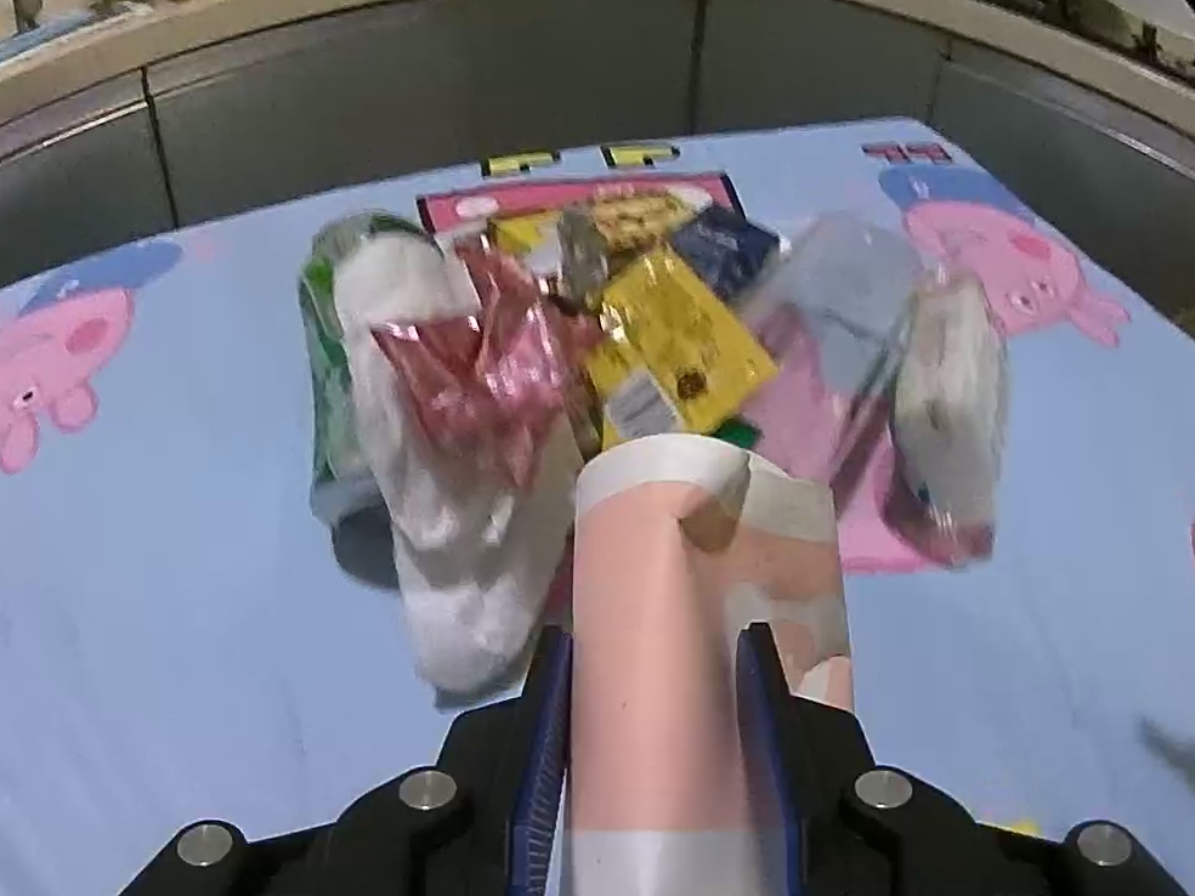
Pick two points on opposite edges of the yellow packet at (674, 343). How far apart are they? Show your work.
True span ≈ 5.7 cm
Edge pixels: (603, 411), (720, 301)
Apparent span = √((720 − 603)² + (411 − 301)²) = 161 px
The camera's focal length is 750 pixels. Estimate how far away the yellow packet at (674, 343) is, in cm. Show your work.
Depth = focal length × true span / apparent span = 750 × 5.7 / 161 = 26.6 cm
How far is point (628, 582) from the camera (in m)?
0.119
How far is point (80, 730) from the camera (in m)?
0.191
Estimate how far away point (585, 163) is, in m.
0.495
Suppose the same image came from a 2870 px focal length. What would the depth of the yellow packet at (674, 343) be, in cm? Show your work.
Depth = focal length × true span / apparent span = 2870 × 5.7 / 161 = 101.6 cm
